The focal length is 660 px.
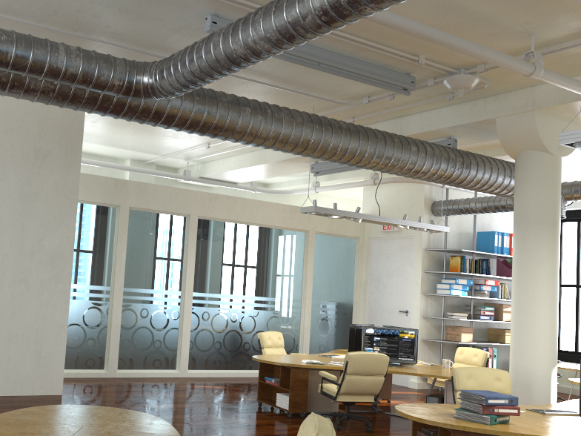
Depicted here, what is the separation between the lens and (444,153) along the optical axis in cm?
931

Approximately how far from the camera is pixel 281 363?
908cm

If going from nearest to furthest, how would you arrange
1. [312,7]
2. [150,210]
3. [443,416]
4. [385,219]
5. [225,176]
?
[312,7], [443,416], [385,219], [150,210], [225,176]

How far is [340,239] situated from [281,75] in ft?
22.2

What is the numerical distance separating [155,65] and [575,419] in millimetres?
4951

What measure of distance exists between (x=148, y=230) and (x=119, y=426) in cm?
788

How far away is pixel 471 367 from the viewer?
790 centimetres

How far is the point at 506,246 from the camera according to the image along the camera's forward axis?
583 inches

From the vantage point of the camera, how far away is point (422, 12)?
22.1ft

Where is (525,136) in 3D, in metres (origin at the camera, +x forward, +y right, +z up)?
(9.08, 2.87, 1.02)

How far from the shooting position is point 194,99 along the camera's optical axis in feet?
22.2

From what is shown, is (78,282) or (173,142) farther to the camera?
(173,142)

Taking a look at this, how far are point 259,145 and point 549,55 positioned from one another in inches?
127

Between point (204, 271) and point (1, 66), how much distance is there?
7775mm

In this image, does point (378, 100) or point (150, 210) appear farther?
point (150, 210)

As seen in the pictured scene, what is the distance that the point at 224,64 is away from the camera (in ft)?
16.7

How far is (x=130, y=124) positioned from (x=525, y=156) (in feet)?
20.0

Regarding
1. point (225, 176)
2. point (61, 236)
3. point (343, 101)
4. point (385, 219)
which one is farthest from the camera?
point (225, 176)

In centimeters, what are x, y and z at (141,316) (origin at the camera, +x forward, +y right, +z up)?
(1158, -266, -177)

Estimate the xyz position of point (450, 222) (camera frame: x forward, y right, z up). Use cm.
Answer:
(1461, 322, -9)

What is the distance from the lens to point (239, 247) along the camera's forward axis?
42.9 ft

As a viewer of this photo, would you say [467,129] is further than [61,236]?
Yes

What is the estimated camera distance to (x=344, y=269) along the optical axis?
14.9 metres
